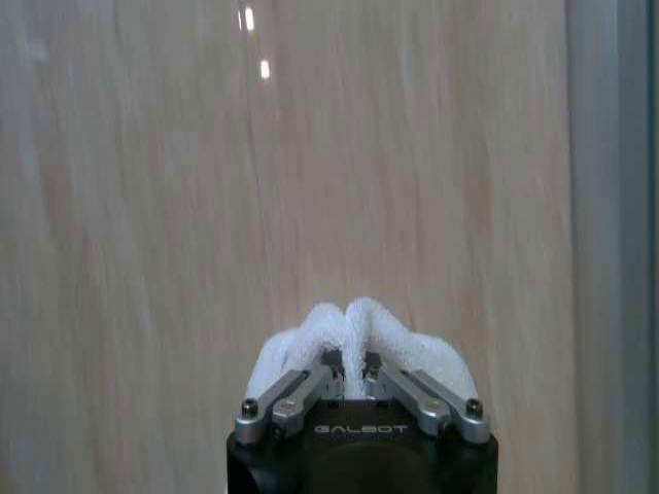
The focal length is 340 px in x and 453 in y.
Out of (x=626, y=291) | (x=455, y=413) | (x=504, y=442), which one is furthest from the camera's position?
(x=504, y=442)

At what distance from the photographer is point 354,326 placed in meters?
0.194

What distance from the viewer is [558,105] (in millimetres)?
261

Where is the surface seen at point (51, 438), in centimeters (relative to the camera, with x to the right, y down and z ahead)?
(-22.9, 11.5, 26.5)

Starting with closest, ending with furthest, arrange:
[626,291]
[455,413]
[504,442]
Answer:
[455,413] → [626,291] → [504,442]

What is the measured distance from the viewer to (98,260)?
0.845 ft

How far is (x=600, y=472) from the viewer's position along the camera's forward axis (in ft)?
0.862

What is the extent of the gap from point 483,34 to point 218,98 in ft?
0.683

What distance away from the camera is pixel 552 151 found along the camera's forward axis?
264 millimetres

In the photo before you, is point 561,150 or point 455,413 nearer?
point 455,413

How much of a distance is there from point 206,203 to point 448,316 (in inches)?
8.08

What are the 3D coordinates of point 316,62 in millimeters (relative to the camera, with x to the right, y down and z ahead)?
(-13, -108, 252)

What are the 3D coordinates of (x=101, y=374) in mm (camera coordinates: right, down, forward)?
(-187, 75, 263)

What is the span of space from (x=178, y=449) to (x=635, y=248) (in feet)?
1.223

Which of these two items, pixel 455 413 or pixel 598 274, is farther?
pixel 598 274

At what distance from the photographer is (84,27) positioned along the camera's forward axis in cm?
24.5

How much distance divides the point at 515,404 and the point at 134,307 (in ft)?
1.047

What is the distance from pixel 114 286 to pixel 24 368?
8.9 centimetres

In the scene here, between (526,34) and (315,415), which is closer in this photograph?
(315,415)

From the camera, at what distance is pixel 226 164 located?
0.255 m

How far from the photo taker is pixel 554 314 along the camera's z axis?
0.271 metres

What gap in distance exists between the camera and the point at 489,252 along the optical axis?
0.267 m

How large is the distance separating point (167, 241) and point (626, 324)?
35.3 centimetres
